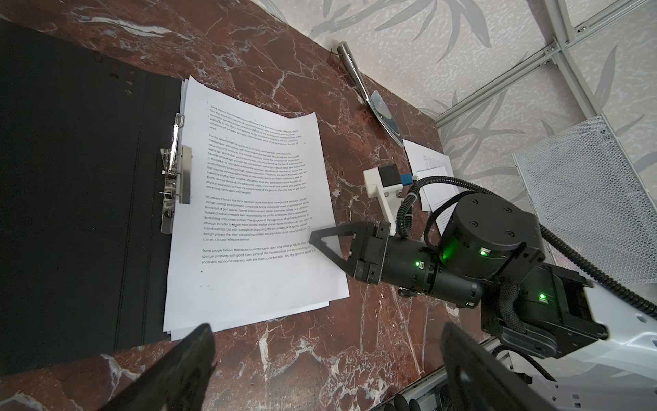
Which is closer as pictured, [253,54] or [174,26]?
[174,26]

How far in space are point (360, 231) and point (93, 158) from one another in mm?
302

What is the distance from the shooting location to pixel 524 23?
616mm

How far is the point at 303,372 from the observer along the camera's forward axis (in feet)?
1.022

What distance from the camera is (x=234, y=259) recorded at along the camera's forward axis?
0.976ft

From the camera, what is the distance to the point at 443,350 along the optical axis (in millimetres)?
95

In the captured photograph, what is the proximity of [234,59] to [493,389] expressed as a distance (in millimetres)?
485

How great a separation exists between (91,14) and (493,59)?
0.935m

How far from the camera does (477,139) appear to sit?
82.8 centimetres

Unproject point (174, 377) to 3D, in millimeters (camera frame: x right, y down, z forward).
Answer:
(-47, 50, 72)

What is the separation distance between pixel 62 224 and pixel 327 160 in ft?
1.203

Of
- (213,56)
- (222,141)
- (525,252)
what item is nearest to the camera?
(525,252)

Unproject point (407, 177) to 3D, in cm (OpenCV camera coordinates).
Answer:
(10.6, -3.3, 30.5)

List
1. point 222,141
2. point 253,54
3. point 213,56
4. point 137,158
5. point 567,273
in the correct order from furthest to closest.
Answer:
point 253,54
point 213,56
point 222,141
point 137,158
point 567,273

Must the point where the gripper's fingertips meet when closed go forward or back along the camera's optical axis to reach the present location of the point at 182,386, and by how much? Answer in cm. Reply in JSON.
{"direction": "back", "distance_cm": 1.7}

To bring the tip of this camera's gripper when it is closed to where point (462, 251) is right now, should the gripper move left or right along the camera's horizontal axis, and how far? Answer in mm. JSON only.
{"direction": "right", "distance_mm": 125}

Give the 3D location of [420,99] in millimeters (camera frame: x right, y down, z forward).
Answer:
(334, -355, 829)

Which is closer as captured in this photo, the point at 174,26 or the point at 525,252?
the point at 525,252

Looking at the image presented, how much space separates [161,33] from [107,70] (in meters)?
0.102

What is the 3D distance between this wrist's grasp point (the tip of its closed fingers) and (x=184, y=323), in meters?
0.226

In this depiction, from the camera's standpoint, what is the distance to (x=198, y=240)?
0.914 feet

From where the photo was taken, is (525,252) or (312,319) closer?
(525,252)

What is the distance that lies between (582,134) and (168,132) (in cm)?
93.6

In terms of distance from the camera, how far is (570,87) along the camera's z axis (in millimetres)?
632

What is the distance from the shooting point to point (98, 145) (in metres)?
0.250

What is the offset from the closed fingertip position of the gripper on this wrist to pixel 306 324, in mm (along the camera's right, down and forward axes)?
(-29, 111, 241)

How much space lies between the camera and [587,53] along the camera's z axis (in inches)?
24.78
